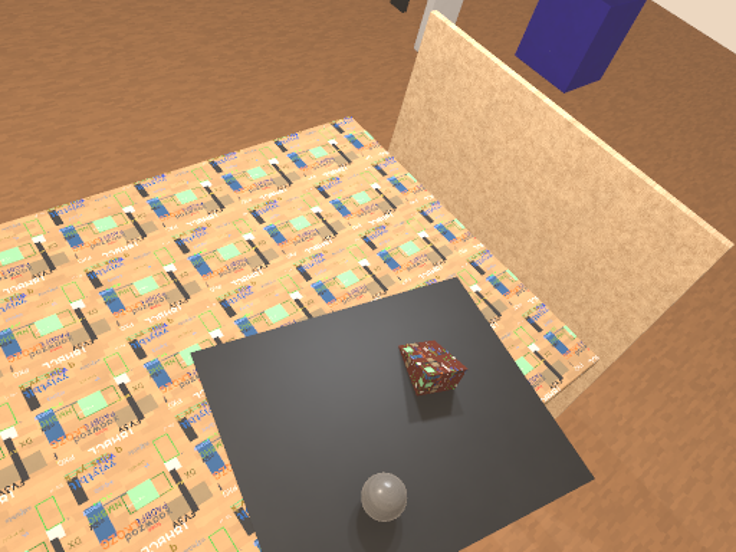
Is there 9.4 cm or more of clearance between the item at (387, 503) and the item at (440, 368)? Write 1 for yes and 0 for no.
1

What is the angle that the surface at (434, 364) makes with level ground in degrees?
34 degrees.

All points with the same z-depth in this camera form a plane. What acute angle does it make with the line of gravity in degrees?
49 degrees.

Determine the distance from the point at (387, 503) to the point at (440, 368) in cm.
24.7 cm.

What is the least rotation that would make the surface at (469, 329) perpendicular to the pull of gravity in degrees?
0 degrees.

